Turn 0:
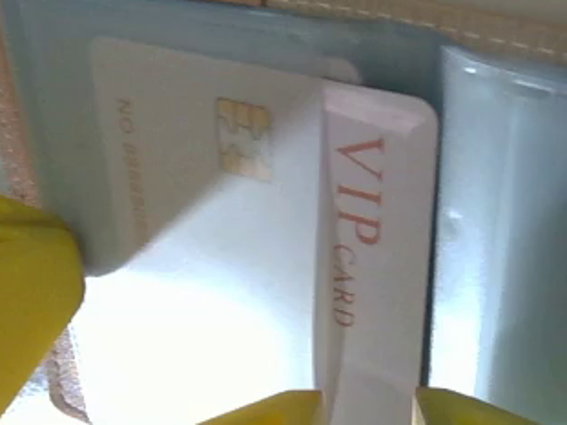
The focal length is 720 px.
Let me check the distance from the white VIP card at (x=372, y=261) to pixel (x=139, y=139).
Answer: 4.2 cm.
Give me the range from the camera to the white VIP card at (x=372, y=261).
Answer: 9.8 cm.
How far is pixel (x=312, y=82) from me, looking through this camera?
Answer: 9.0 cm.
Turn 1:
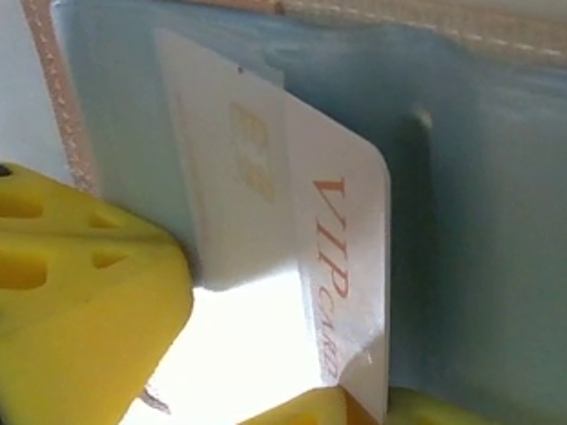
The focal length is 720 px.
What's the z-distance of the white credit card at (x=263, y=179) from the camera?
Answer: 9.9 cm.
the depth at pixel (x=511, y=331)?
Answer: 8.5 cm.
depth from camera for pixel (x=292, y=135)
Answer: 8.8 cm.
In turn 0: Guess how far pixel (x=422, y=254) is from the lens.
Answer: 9.2 cm.
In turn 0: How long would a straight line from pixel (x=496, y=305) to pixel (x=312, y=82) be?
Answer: 3.7 cm.
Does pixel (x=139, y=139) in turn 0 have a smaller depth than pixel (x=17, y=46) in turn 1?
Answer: Yes.
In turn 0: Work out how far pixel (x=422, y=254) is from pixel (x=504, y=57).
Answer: 2.8 cm.
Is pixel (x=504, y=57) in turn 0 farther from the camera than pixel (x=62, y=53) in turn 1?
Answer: No.
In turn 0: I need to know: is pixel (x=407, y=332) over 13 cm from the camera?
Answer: No.
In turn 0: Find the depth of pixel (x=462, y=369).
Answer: 9.9 cm.
